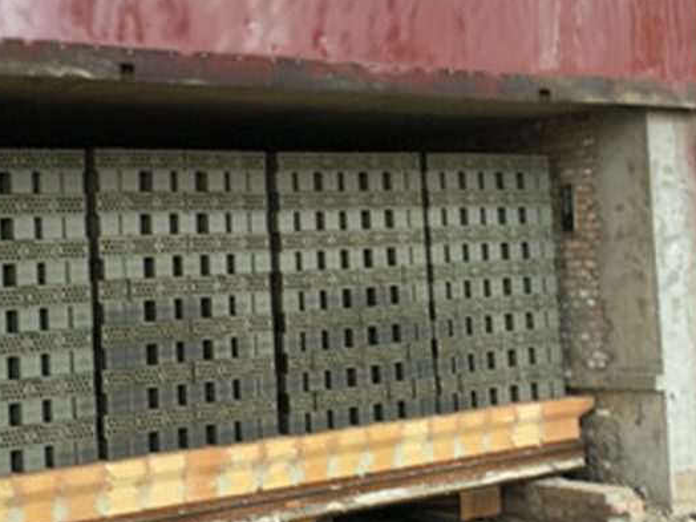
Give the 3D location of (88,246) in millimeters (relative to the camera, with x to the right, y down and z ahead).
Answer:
(-1340, -75, 6190)

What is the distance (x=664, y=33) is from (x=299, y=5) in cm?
279

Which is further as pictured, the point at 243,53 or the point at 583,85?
the point at 583,85

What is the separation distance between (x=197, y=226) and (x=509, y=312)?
2.44 metres

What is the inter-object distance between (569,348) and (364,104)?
2.46 m

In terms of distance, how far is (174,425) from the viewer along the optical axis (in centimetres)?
642

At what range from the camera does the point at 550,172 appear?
8401 mm

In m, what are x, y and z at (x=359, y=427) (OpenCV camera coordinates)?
(0.07, 0.99, 7.13)

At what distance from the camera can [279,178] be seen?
22.8ft

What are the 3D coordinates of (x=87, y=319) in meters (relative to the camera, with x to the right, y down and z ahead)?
(-1.34, 0.30, 6.14)

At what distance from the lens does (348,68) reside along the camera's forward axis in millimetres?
6498

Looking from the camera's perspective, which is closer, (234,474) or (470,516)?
(234,474)

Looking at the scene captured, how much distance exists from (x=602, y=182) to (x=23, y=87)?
400 centimetres

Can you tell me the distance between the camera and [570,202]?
27.1ft

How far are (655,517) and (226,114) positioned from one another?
3.74m

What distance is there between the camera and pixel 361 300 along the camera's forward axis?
24.0 feet

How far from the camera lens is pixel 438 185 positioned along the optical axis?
25.4ft

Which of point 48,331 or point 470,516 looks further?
point 470,516

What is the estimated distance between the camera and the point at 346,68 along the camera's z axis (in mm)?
6490

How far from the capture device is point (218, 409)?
21.6 ft

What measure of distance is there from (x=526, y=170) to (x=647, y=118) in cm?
90
